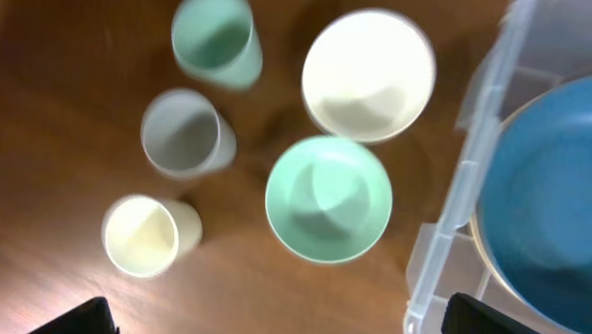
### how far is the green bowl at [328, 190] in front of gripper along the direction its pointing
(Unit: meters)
0.269 meters.

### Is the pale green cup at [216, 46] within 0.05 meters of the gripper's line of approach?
Nope.

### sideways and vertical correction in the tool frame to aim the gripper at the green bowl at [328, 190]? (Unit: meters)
Right by 0.049 meters, then down by 0.092 meters.

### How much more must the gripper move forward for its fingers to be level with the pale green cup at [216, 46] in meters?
0.337 meters.

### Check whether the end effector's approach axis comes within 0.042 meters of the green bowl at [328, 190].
Nope.

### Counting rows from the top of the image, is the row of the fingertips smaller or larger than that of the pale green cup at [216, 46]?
Larger.

